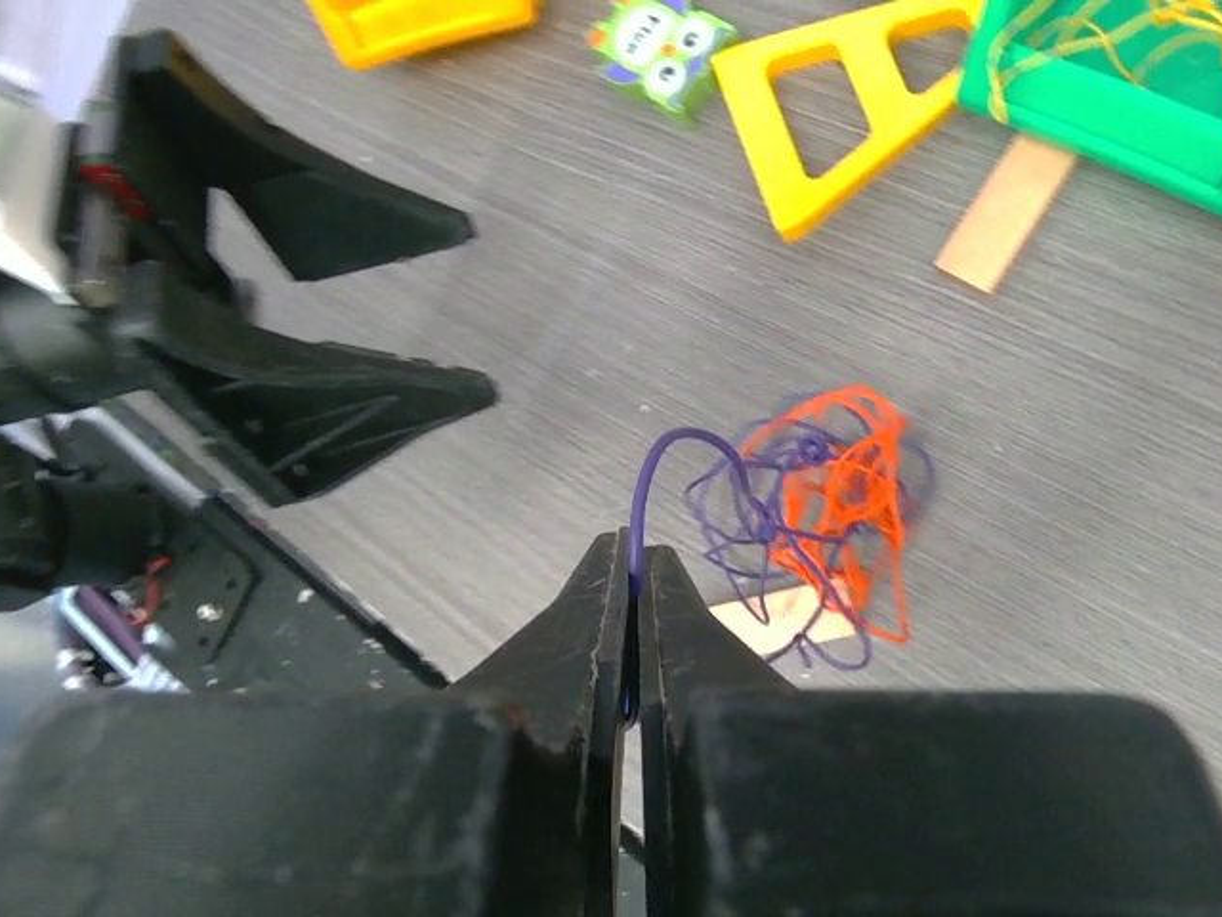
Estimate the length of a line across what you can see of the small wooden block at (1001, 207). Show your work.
Real size ≈ 2.7 cm
Edge pixels: (978, 193), (1034, 229)
Size in pixels = √((1034 − 978)² + (229 − 193)²) = 67 px
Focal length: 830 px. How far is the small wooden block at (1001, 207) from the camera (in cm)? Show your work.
Depth = focal length × real size / size in pixels = 830 × 2.7 / 67 = 33.4 cm
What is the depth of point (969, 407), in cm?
34.7
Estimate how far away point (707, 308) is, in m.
0.396
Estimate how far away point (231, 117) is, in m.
0.273
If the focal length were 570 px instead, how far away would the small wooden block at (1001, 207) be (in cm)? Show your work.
Depth = focal length × real size / size in pixels = 570 × 2.7 / 67 = 23.0 cm
